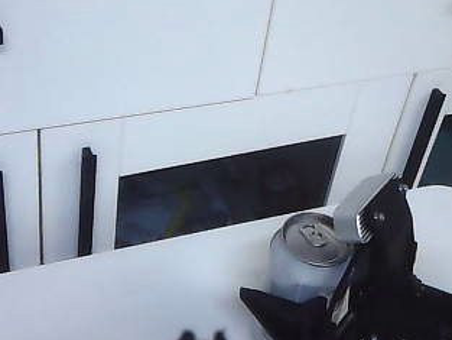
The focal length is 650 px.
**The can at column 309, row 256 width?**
5.8 cm

